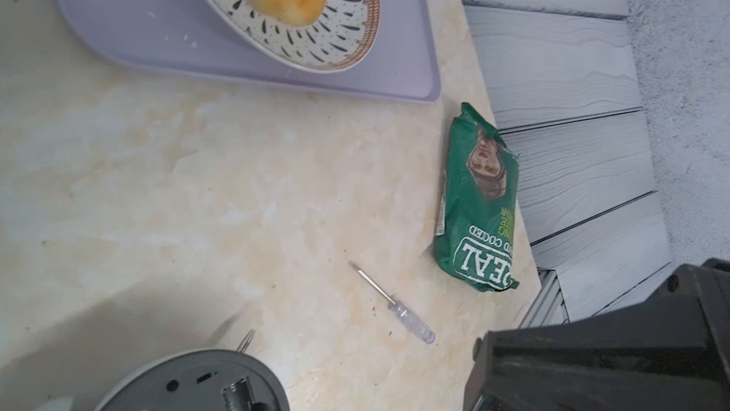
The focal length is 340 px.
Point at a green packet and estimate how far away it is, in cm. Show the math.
Location: (474, 232)
Endpoints: (475, 111), (476, 288)
Size in the image = √((476 - 475)² + (288 - 111)²) = 177 px
True size ≈ 23.7 cm
Depth = focal length × true size / size in the image = 340 × 23.7 / 177 = 45.5 cm
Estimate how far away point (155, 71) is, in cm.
24.0
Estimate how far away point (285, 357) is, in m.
0.294
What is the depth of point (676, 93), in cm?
52.4
